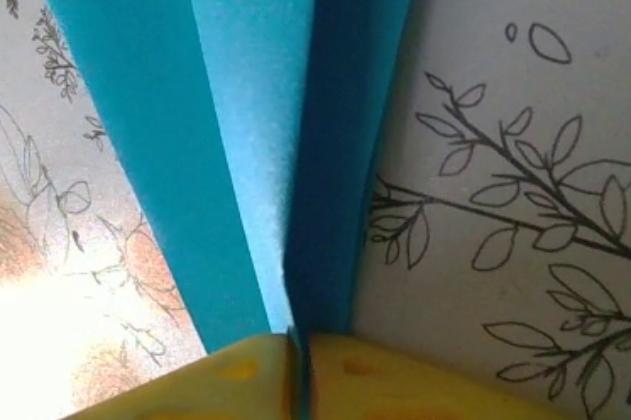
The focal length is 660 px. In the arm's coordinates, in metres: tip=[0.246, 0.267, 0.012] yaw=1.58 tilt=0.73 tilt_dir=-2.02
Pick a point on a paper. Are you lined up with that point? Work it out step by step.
Paper: pixel (237, 12)
Spot straight below the gripper: (312, 357)
Offset right in the picture ≈ -0.003 m
Offset up in the picture ≈ 0.049 m
Picture right, in the arm's axes = (cos(yaw), sin(yaw)) = (cos(1.58), sin(1.58)) = (-0.009, 1.000)
Picture up, in the arm's axes = (-sin(yaw), cos(yaw)) = (-1.000, -0.009)
Move = offset right × picture right + offset up × picture up = -0.003 × (-0.009, 1.000) + 0.049 × (-1.000, -0.009) = (-0.049, -0.003) m
Target = tip + move = (0.246, 0.267) + (-0.049, -0.003) = (0.197, 0.264) m
Distance to move = √((-0.049)² + (-0.003)²) = 0.049 m
Lined up (within 0.02 m)? 0.049 ≥ 0.02, so no
